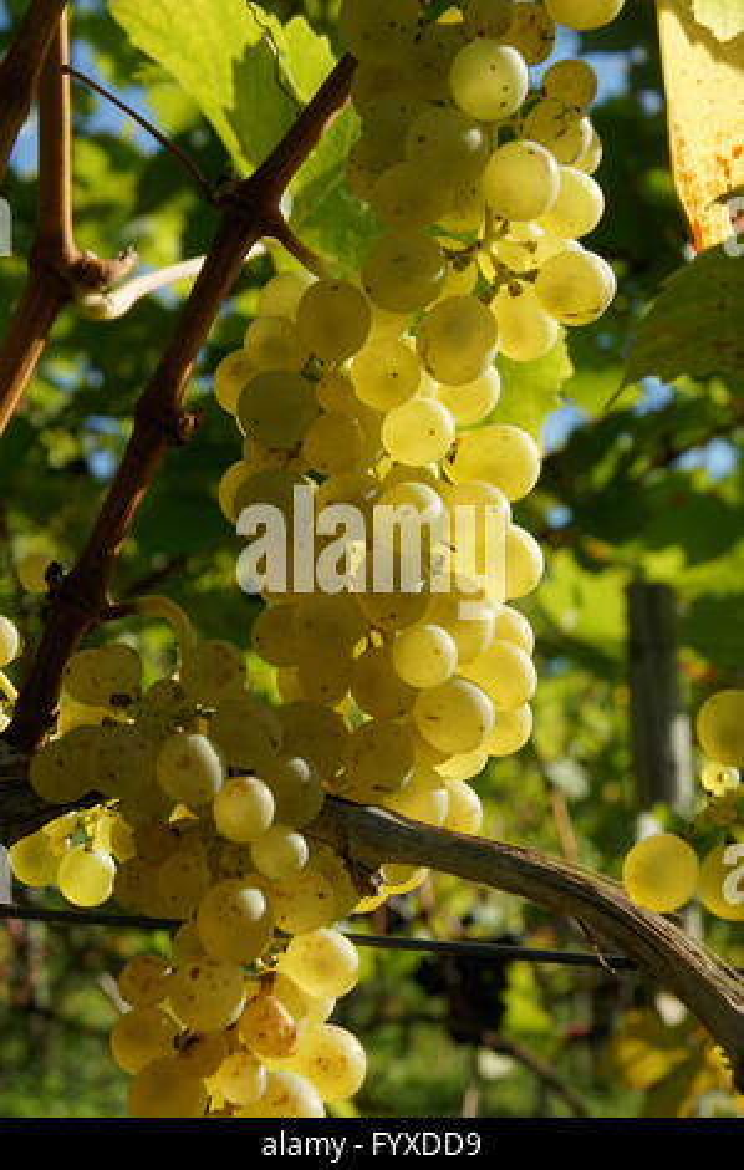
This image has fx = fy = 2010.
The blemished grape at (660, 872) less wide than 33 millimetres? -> Yes
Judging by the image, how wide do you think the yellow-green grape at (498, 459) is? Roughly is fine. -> 15 millimetres
